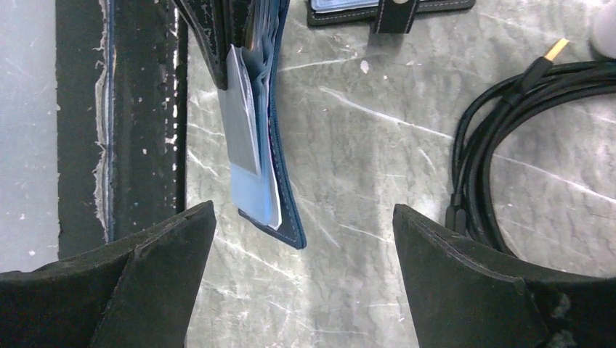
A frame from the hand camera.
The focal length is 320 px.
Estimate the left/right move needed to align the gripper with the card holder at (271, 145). Just about 12 mm left.
